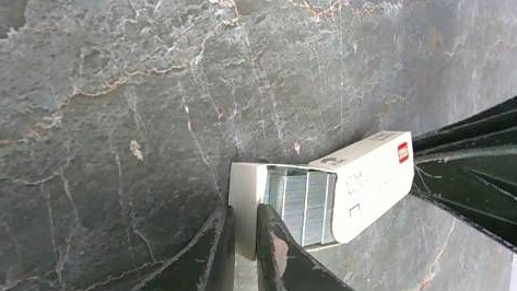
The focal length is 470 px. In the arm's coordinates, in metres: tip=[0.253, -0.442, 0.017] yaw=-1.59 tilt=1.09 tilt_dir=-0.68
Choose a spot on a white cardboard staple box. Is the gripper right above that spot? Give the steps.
White cardboard staple box: pixel (329, 195)
Where the gripper would land: (225, 213)
Offset right in the picture ≈ 0.035 m
Offset up in the picture ≈ 0.004 m
Picture right, in the arm's axes = (cos(yaw), sin(yaw)) = (cos(-1.59), sin(-1.59)) = (-0.019, -1.000)
Picture up, in the arm's axes = (-sin(yaw), cos(yaw)) = (1.000, -0.019)
Move = offset right * picture right + offset up * picture up = 0.035 * (-0.019, -1.000) + 0.004 * (1.000, -0.019) = (0.003, -0.035) m
New position = tip + move = (0.253, -0.442) + (0.003, -0.035) = (0.256, -0.477) m
Distance to move = sqrt(0.003^2 + (-0.035)^2) = 0.035 m
Lined up (within 0.02 m)? 0.035 >= 0.02, so no
